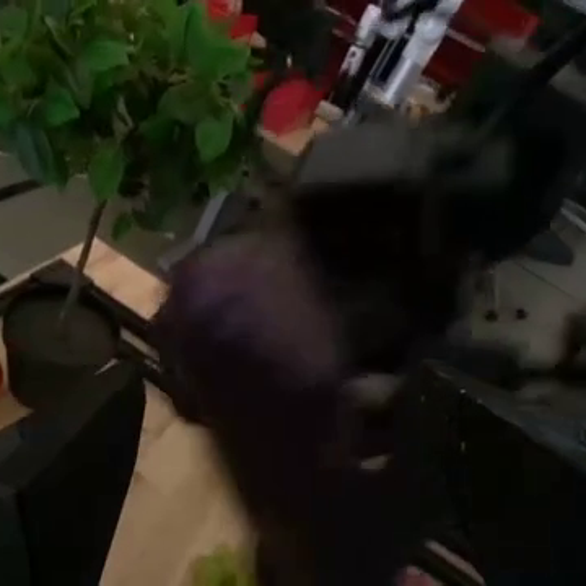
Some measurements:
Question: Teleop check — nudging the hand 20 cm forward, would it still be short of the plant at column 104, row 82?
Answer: yes

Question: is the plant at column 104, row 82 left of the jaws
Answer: yes

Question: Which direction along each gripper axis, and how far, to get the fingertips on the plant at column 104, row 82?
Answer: 9.9 cm left, 7.1 cm up, 27.1 cm forward

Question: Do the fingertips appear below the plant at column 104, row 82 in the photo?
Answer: yes

